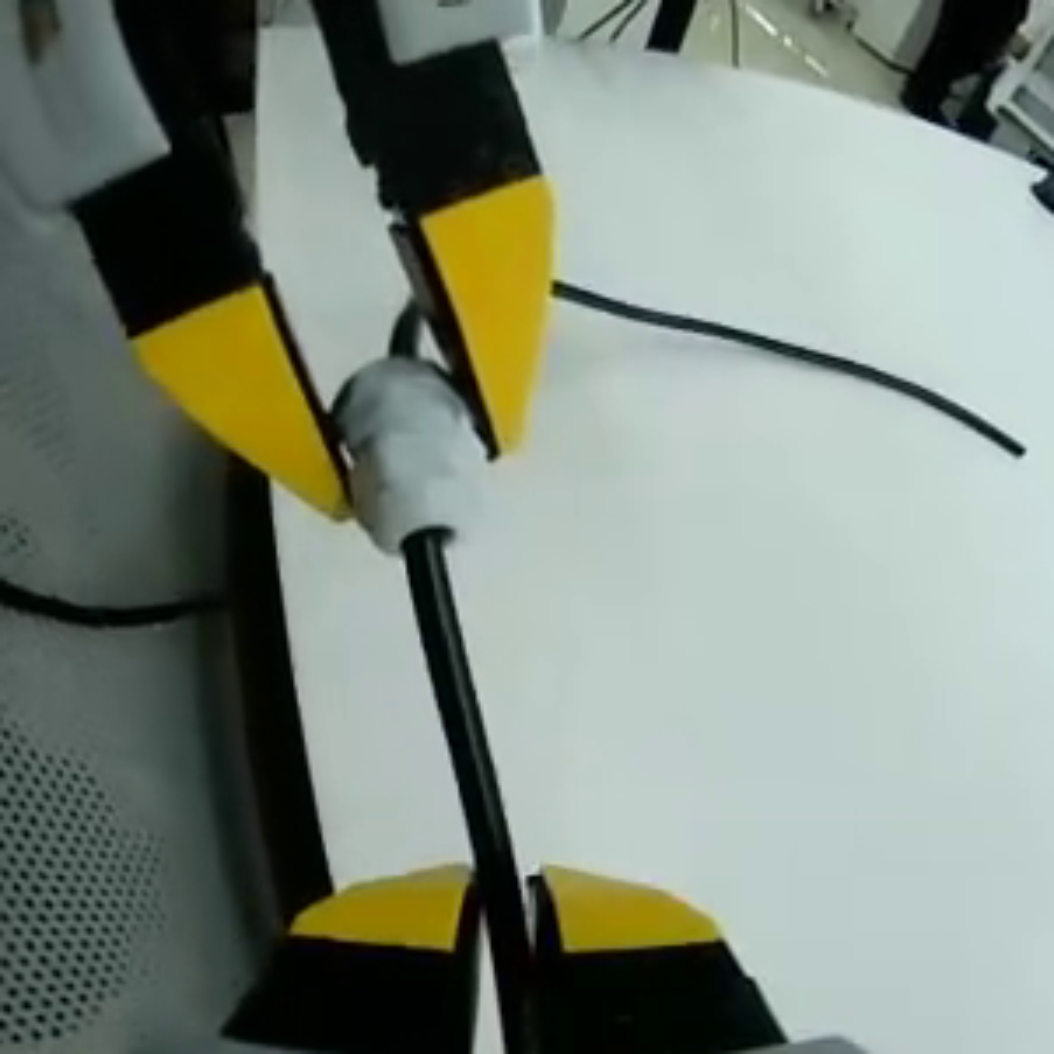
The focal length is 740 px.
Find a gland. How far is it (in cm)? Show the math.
Position in the image: (390, 446)
Edge pixels: (348, 471), (473, 427)
Apparent size = sqrt((473 - 348)**2 + (471 - 427)**2) = 133 px
Real size ~ 2.1 cm
Distance = focal length * real size / apparent size = 740 * 2.1 / 133 = 11.7 cm
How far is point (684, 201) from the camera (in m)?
0.367
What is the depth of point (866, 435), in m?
0.308
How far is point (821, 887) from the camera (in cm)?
20.6
